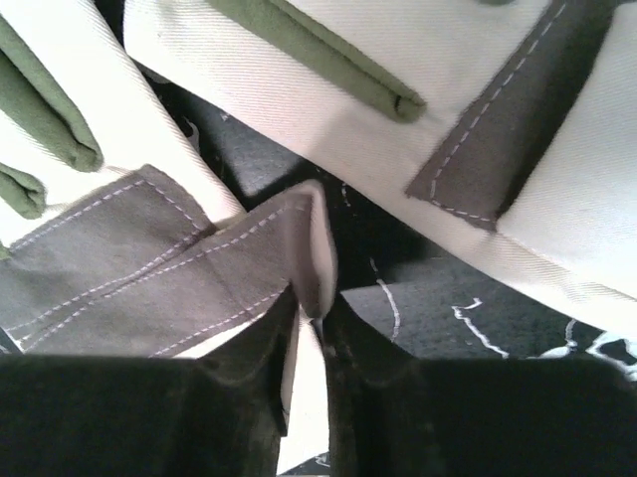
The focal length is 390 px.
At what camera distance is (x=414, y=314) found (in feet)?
0.510

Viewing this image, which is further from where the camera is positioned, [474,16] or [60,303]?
[60,303]

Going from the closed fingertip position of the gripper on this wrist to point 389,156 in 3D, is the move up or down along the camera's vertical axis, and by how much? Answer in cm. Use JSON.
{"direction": "up", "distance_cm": 4.5}

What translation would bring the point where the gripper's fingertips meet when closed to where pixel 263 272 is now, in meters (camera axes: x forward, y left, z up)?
(-0.006, 0.018, 0.009)

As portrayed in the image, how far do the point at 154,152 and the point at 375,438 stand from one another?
0.360ft

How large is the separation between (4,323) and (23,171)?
0.268ft

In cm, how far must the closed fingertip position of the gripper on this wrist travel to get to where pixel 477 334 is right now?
6.9

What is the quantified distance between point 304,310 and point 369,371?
79 millimetres

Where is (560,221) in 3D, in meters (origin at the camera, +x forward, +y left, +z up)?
(0.113, -0.071, 0.006)

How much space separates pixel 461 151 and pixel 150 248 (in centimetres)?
11.0

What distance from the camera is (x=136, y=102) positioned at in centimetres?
11.5

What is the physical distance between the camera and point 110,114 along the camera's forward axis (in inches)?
4.67

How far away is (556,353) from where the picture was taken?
15.6 centimetres

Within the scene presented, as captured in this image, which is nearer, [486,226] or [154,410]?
[154,410]

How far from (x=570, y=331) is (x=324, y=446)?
12.7 centimetres

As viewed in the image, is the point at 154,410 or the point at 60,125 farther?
the point at 60,125

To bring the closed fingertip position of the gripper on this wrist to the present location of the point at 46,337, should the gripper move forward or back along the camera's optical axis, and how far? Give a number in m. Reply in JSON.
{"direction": "forward", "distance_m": 0.024}

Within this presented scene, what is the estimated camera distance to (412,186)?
12.0 centimetres

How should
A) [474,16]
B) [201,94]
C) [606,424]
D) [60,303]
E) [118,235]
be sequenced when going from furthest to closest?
[60,303], [118,235], [201,94], [474,16], [606,424]

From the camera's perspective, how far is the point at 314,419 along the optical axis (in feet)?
0.614

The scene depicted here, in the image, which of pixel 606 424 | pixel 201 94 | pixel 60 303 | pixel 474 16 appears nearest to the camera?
pixel 606 424

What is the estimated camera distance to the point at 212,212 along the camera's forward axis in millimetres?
136

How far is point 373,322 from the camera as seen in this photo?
16.0cm

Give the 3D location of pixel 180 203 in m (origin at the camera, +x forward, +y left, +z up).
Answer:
(0.135, 0.048, 0.014)

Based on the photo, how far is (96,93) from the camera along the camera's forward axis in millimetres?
115

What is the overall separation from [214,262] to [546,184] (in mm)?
109

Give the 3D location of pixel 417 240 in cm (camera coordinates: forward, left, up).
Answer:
(13.8, -3.5, 0.1)
